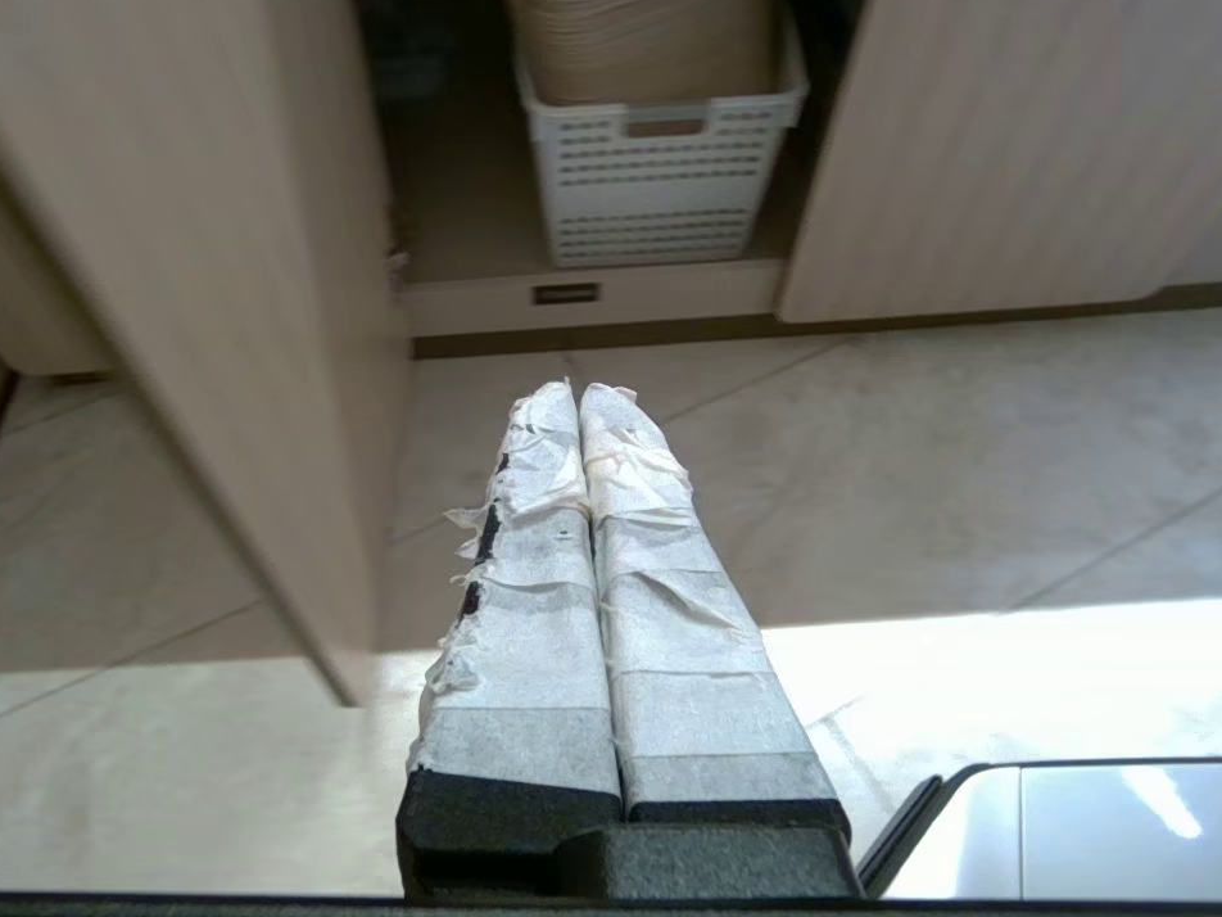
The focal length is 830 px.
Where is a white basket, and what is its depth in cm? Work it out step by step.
Pixel: (651, 199)
Opposite edges: (538, 175), (787, 129)
Apparent size = √((787 - 538)² + (175 - 129)²) = 253 px
Physical size ≈ 23.7 cm
Depth = focal length · physical size / apparent size = 830 · 23.7 / 253 = 77.8 cm
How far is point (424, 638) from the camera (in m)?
0.767
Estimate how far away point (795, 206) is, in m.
0.879
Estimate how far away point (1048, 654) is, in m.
0.721
